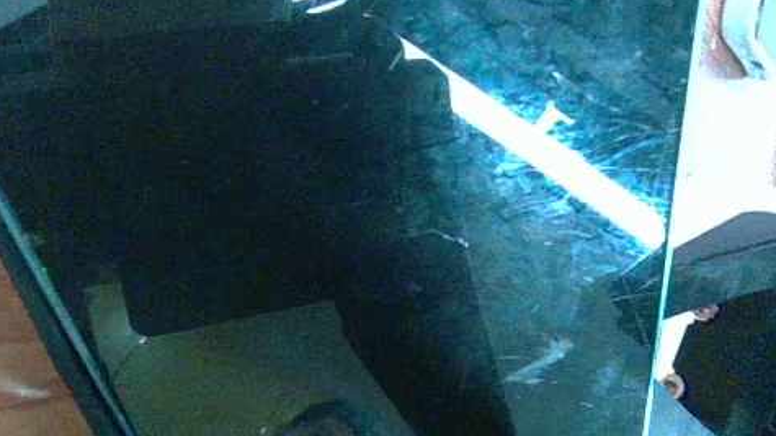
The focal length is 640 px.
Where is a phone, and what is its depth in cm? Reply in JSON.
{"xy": [311, 141], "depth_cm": 7.8}
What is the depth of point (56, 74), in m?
0.069
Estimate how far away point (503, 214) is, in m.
0.088
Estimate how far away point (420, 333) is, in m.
0.091
